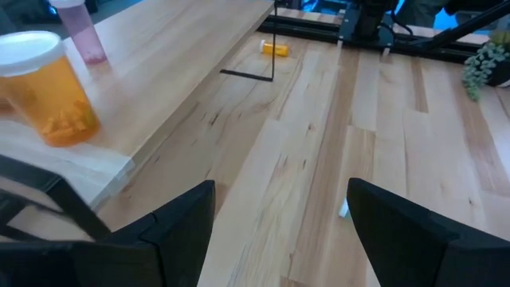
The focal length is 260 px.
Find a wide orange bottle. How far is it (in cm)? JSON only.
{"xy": [46, 96], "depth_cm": 15.6}
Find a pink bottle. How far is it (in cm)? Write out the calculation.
Position in the image: (85, 48)
Endpoints: (69, 34), (91, 22)
Apparent span = sqrt((91 - 69)^2 + (34 - 22)^2) = 25 px
Actual span ≈ 2.4 cm
Depth = focal length * actual span / apparent span = 260 * 2.4 / 25 = 25.0 cm
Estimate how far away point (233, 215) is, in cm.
31.0
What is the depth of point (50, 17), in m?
2.532
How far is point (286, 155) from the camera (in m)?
0.378
